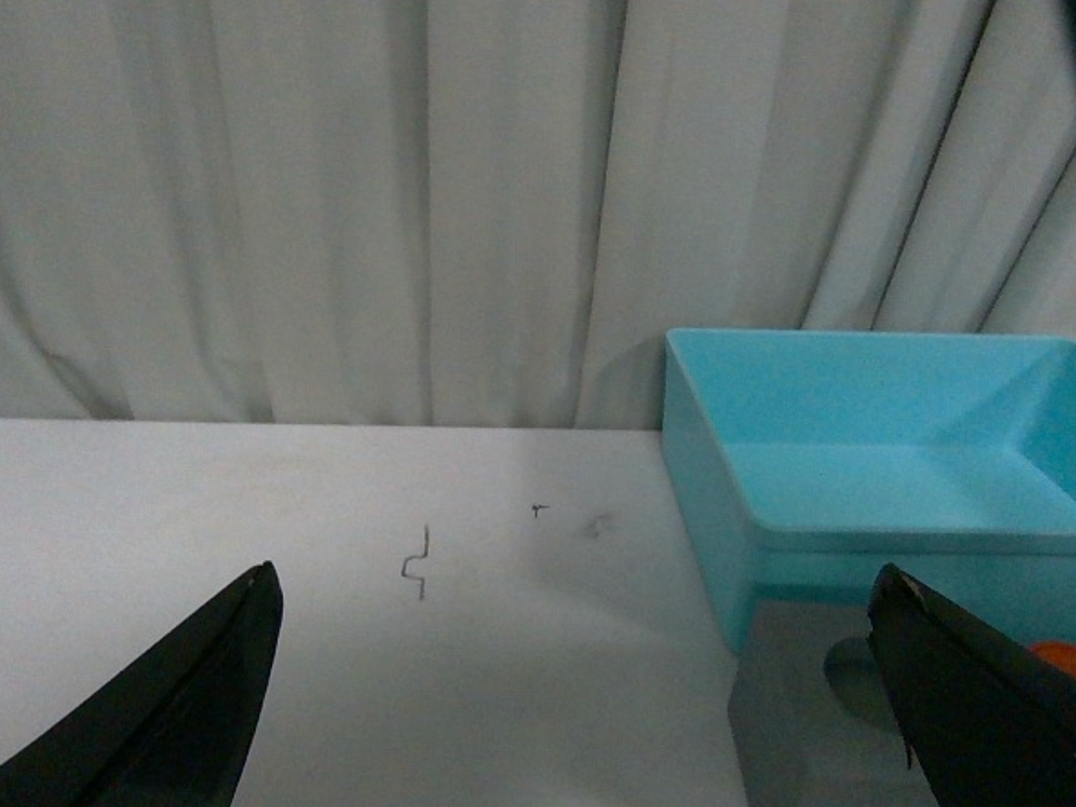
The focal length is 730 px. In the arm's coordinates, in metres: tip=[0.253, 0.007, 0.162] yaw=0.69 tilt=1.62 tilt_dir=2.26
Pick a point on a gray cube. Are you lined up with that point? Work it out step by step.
Gray cube: at (828, 777)
Where the gripper would land, going straight down: below the image
Offset right in the image ≈ 0.127 m
Offset up in the image ≈ 0.102 m
Image right, in the arm's axes = (cos(yaw), sin(yaw)) = (cos(0.69), sin(0.69)) = (0.771, 0.637)
Image up, in the arm's axes = (-sin(yaw), cos(yaw)) = (-0.637, 0.771)
Move = offset right · image right + offset up · image up = 0.127 · (0.771, 0.637) + 0.102 · (-0.637, 0.771) = (0.033, 0.160) m
Goal = tip + move = (0.253, 0.007) + (0.033, 0.160) = (0.286, 0.167) m
Distance to move = √(0.033² + 0.160²) = 0.163 m
Lined up (within 0.02 m)? 0.163 ≥ 0.02, so no
